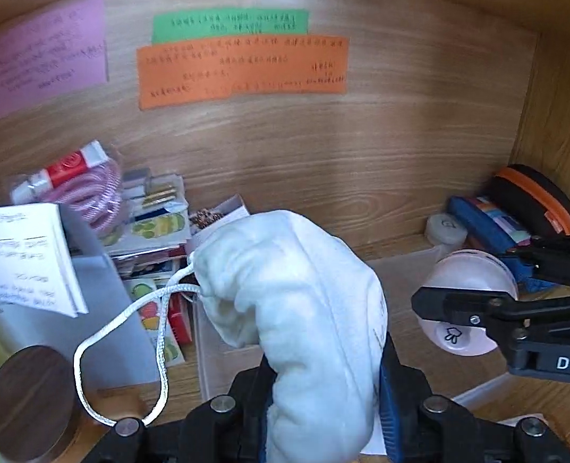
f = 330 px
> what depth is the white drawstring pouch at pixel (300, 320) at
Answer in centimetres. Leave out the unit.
8.5
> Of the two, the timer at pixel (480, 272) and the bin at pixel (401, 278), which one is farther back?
bin
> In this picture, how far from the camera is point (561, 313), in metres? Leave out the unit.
0.097
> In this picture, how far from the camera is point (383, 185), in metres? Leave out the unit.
0.406
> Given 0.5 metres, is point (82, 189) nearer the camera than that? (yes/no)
yes
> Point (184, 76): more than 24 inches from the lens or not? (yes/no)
no
